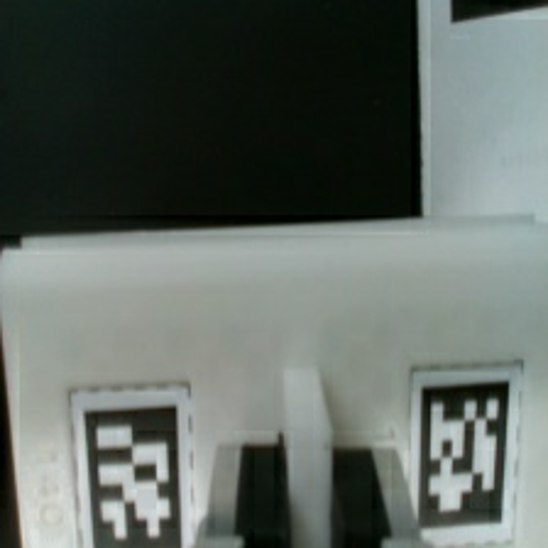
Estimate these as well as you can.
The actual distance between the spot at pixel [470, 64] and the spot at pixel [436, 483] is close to 0.08 meters.
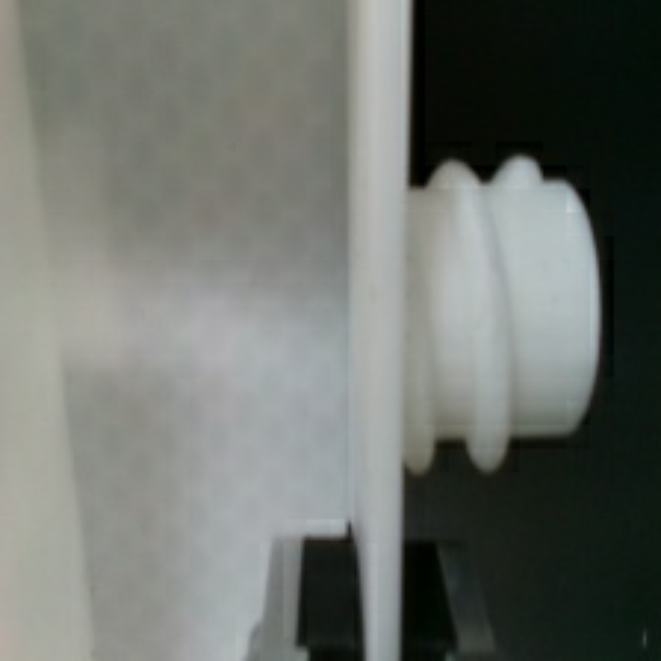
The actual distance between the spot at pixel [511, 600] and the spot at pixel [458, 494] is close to 0.02 meters.
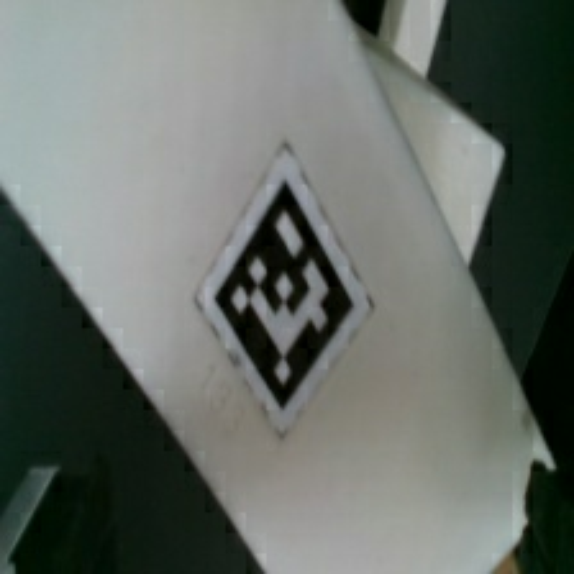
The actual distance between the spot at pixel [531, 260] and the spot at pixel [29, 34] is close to 0.30 meters.
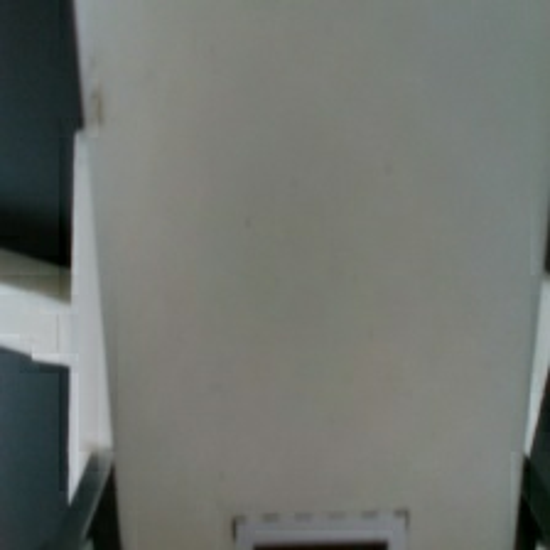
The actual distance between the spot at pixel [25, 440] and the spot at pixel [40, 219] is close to 0.08 meters.
